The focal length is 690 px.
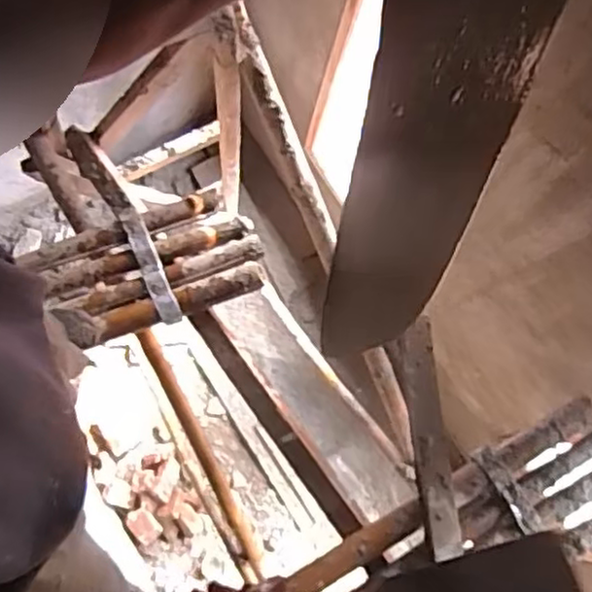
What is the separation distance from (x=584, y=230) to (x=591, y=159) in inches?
7.68

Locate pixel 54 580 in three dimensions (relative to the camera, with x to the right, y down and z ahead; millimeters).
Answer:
(-219, 259, 599)

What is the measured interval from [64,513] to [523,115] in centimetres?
126.7

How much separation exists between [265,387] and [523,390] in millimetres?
968

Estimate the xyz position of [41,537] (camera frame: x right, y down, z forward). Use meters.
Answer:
(-0.163, 0.155, 0.422)

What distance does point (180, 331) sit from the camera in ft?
8.666

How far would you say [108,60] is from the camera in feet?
1.465

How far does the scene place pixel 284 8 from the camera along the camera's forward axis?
6.539ft

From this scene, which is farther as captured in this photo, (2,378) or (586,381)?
(586,381)

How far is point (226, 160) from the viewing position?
1817 millimetres

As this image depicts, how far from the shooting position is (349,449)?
2.785 metres

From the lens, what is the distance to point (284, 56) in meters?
2.142

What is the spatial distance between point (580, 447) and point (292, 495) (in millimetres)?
1458

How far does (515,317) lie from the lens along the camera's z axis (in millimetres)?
1937

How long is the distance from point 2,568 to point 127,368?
7.378ft

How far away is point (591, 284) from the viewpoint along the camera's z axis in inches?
63.67

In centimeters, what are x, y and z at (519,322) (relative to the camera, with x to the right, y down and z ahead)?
(58.3, 7.6, 192.8)

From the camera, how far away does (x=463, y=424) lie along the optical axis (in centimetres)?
239.8

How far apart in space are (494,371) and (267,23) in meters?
1.234
